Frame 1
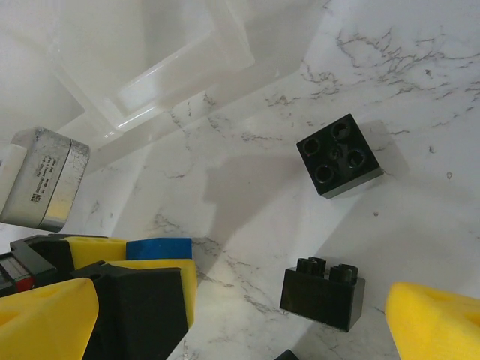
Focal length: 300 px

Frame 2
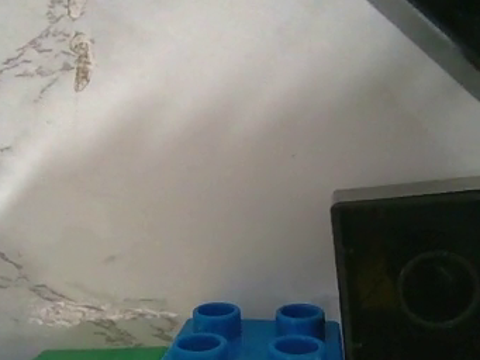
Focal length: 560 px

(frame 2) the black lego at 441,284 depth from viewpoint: 8.8cm
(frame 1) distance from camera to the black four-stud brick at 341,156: 14.6cm
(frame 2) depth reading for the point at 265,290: 11.6cm
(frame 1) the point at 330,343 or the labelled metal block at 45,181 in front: The labelled metal block at 45,181
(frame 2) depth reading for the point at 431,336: 8.8cm
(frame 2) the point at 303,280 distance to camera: 11.4cm
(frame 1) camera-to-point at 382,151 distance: 15.5cm
